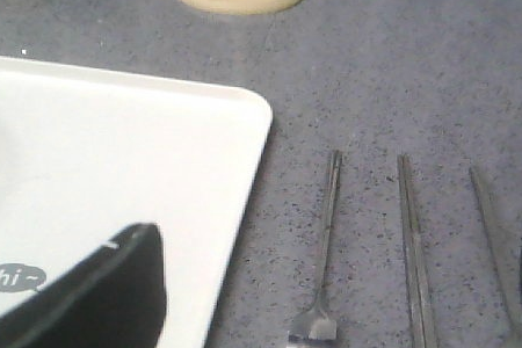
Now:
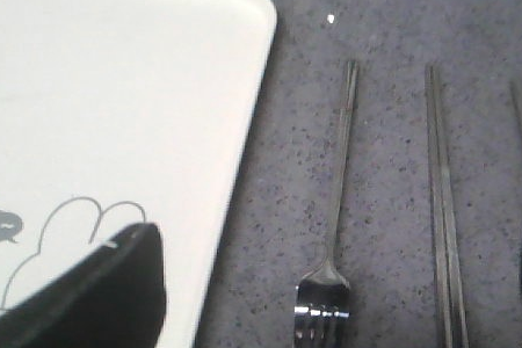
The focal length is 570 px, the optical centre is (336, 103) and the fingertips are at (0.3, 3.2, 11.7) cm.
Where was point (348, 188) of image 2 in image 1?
[333, 250]
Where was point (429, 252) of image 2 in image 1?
[405, 302]
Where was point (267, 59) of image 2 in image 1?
[263, 148]
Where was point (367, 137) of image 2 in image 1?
[348, 210]
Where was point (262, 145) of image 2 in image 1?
[258, 216]
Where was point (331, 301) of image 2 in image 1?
[319, 337]
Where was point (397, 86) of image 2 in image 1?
[374, 171]
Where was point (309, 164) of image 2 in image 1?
[298, 231]
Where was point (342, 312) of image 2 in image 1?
out of view
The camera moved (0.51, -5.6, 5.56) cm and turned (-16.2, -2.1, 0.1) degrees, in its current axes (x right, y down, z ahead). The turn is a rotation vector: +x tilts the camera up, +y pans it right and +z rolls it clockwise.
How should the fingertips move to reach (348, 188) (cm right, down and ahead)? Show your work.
In image 1: (333, 250)
Lens distortion: small
With the camera's turn undone = (333, 250) rotated by (16.2, 2.1, -0.1) degrees = (354, 86)
Shift in y = 86 - 188 = -102 px
Pixels from centre = 86 - 103 = -17 px
Depth = (focal length · move down - pixels from centre · move ahead) / shift = (570 · (-5.6) - (-17) · 5.56) / (-102) = (-3192 - (-94.52)) / (-102) = -3097.48 / (-102) = 30.4 cm
Right of the camera = (x - centre x) · depth / focal length = (348 - 336) · 30.4 / 570 = 0.6 cm
Down from the camera = (y - centre y) · depth / focal length = (188 - 103) · 30.4 / 570 = 4.5 cm
From the fingertips = (right, down, depth) - fingertips = (0.6, 4.5, 30.4) - (0.3, 3.2, 11.7) = (0.3, 1.3, 18.7) cm
Is that point where the fingertips would close? no
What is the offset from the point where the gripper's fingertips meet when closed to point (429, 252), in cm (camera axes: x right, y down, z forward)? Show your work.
In image 1: (405, 302)
Lens distortion: small
With the camera's turn undone = (405, 302) rotated by (16.2, 2.1, -0.1) degrees = (422, 134)
Shift in y = 134 - 252 = -118 px
Pixels from centre = 134 - 103 = 31 px
Depth = (focal length · move down - pixels from centre · move ahead) / shift = (570 · (-5.6) - 31 · 5.56) / (-118) = (-3192 - 172.36) / (-118) = -3364.36 / (-118) = 28.5 cm
Right of the camera = (x - centre x) · depth / focal length = (429 - 336) · 28.5 / 570 = 4.7 cm
Down from the camera = (y - centre y) · depth / focal length = (252 - 103) · 28.5 / 570 = 7.5 cm
From the fingertips = (right, down, depth) - fingertips = (4.7, 7.5, 28.5) - (0.3, 3.2, 11.7) = (4.4, 4.3, 16.8) cm
Is that point where the fingertips would close? no
